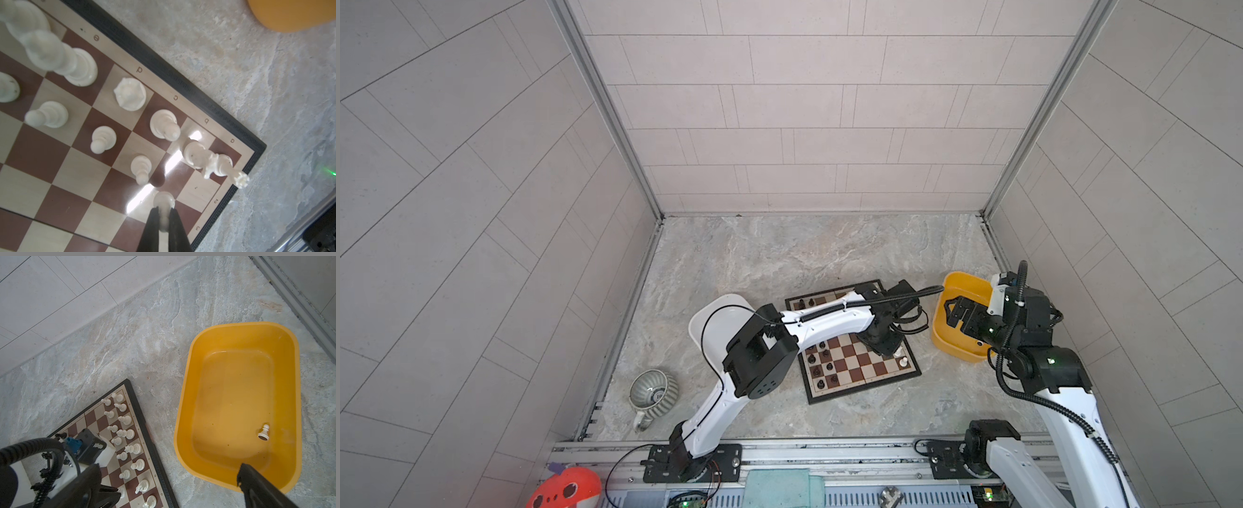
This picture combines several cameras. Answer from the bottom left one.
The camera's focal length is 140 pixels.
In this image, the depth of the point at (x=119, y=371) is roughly 41 cm.
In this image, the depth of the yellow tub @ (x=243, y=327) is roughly 26 cm.
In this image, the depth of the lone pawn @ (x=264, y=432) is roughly 24 cm.
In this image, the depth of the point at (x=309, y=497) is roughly 19 cm.
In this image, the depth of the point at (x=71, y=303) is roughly 51 cm.
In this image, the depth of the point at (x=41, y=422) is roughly 46 cm.
